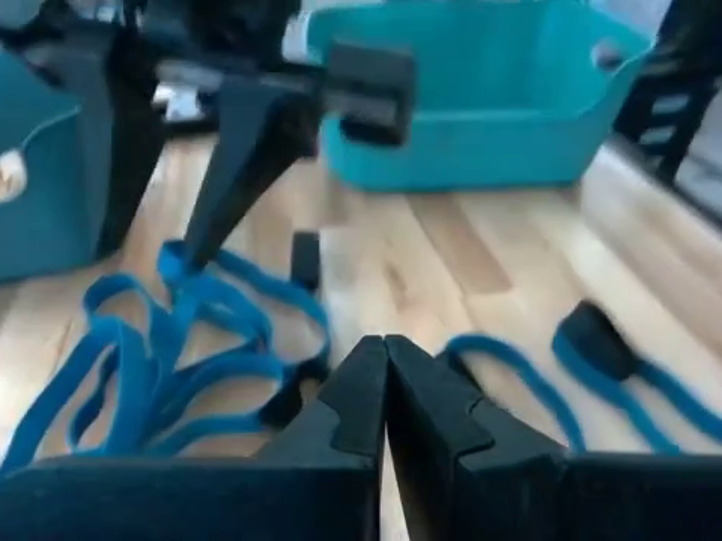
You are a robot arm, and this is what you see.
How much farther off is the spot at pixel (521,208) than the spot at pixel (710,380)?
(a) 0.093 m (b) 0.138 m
b

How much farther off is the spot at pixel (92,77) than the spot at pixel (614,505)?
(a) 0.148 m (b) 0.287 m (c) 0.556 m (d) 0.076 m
a

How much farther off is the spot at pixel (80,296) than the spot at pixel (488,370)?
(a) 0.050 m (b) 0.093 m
a

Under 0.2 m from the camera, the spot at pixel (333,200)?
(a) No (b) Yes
a

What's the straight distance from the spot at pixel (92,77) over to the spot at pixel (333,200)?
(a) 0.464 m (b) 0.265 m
b

